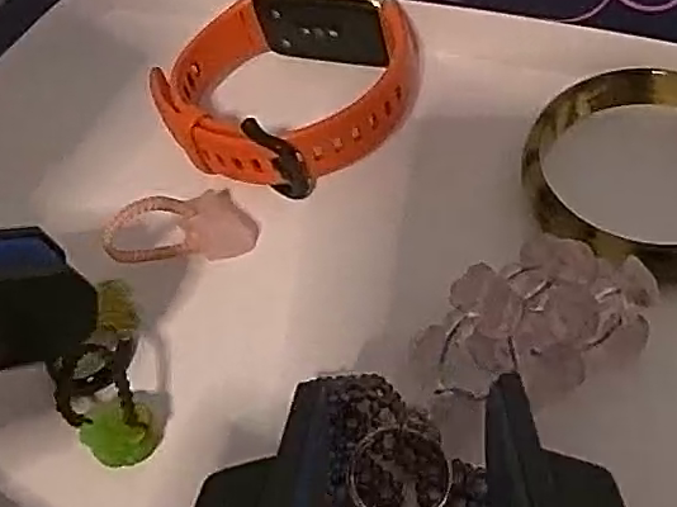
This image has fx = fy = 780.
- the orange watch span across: 67 mm
